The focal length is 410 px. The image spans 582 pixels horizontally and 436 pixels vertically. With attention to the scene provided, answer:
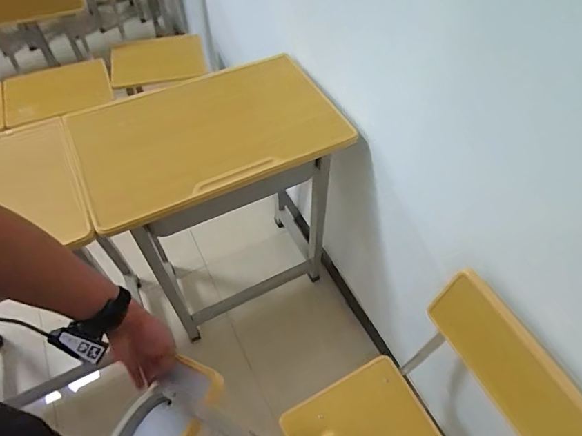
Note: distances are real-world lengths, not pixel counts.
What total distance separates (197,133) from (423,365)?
97.4 cm

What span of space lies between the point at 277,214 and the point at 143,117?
0.76 m

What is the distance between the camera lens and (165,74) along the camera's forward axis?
1754 millimetres

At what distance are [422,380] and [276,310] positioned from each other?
0.60 m

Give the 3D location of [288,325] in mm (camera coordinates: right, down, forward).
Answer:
(-10, 427, 1619)

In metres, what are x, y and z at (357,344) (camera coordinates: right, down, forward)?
(0.269, 0.507, 1.615)

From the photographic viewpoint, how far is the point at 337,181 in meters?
1.22

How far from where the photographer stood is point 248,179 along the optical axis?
3.013 ft

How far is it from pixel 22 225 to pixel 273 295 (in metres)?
1.16

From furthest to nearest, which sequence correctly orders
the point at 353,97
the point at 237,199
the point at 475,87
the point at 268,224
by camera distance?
the point at 353,97 → the point at 268,224 → the point at 475,87 → the point at 237,199

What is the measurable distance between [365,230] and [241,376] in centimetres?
78.0

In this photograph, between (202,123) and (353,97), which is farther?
(353,97)

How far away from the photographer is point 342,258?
1.47m

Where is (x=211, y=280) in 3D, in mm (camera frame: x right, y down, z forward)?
(-328, 260, 1703)

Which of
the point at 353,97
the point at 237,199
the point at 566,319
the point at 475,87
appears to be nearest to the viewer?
the point at 237,199

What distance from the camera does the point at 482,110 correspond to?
1.46 meters

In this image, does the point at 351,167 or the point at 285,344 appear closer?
the point at 351,167

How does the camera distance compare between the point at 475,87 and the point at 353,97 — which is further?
the point at 353,97

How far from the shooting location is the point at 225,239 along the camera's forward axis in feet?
5.62

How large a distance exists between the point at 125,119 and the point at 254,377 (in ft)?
3.59

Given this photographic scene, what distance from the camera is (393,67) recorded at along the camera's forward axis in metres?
1.77

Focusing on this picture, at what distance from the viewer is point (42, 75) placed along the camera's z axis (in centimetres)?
171.7

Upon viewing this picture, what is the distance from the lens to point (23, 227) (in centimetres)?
46.5
